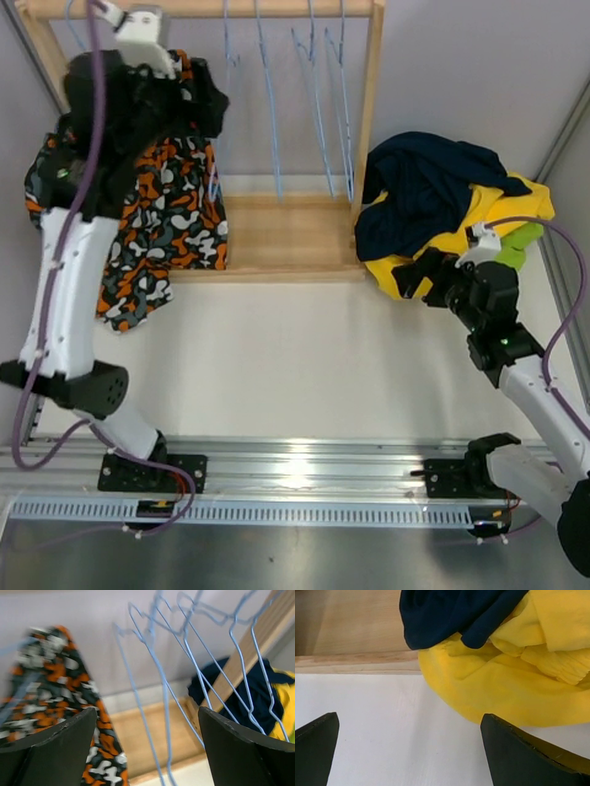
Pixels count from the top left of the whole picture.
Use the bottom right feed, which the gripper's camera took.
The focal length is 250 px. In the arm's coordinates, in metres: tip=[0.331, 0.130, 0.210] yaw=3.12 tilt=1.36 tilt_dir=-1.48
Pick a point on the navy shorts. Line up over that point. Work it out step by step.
Navy shorts: pixel (477, 594)
Going straight down, the gripper lands at: (481, 782)
Gap right in the image: about 0.052 m
Gap up in the image: about 0.109 m
Image right, in the arm's axes = (cos(yaw), sin(yaw)) = (cos(3.12), sin(3.12)) = (-1.000, 0.022)
Image up, in the arm's axes = (-sin(yaw), cos(yaw)) = (-0.022, -1.000)
Move = gap right * image right + gap up * image up = 0.052 * (-1.000, 0.022) + 0.109 * (-0.022, -1.000) = (-0.054, -0.108) m
Goal = tip + move = (0.331, 0.130) + (-0.054, -0.108) = (0.277, 0.022) m
Length of the move = sqrt((-0.054)^2 + (-0.108)^2) = 0.121 m
Lined up already (within 0.02 m)? 0.121 >= 0.02, so no
